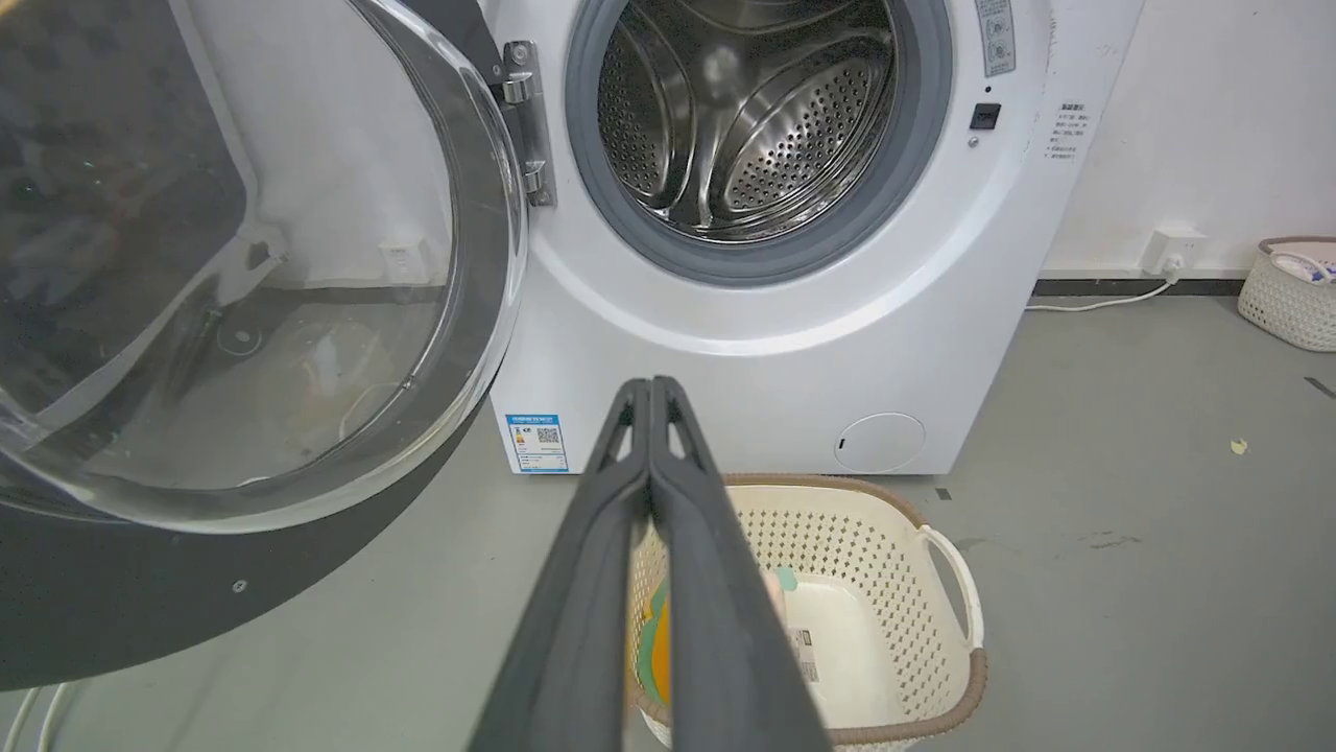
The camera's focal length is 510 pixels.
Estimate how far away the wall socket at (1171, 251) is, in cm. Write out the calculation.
True size ≈ 10.3 cm
Edges: (1160, 276), (1183, 228)
Size in pixels = √((1183 - 1160)² + (276 - 228)²) = 53 px
Depth = focal length · true size / size in pixels = 510 · 10.3 / 53 = 99.1 cm
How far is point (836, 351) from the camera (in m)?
0.572
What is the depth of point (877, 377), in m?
0.592
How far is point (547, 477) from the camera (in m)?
0.742
